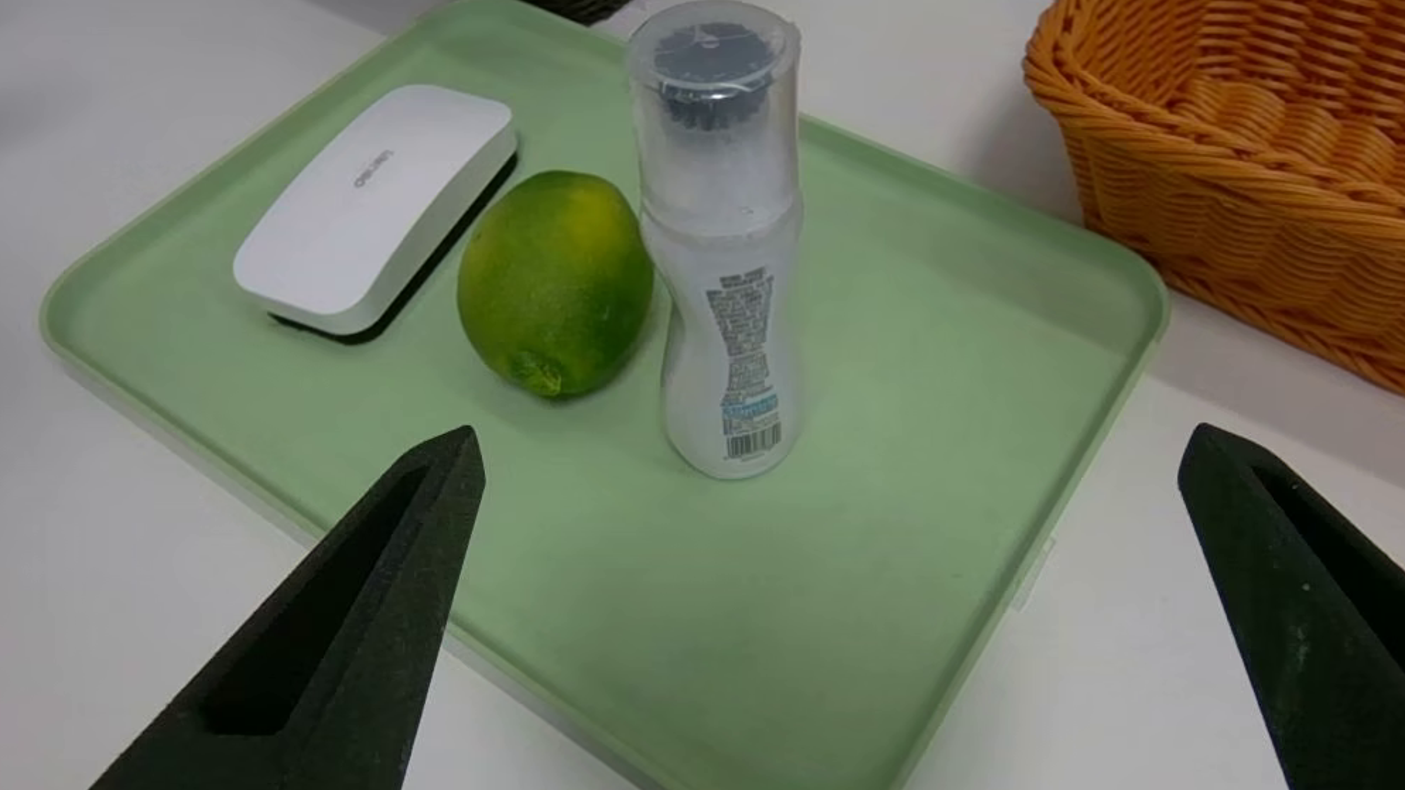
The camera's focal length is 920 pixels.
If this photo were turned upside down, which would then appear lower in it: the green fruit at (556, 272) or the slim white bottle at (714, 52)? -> the slim white bottle
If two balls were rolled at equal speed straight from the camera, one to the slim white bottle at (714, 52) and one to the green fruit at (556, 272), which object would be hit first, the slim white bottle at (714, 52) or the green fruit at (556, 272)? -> the slim white bottle
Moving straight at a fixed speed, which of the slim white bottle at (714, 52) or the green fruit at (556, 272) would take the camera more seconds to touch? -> the green fruit
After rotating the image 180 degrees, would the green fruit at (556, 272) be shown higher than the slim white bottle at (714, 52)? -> yes
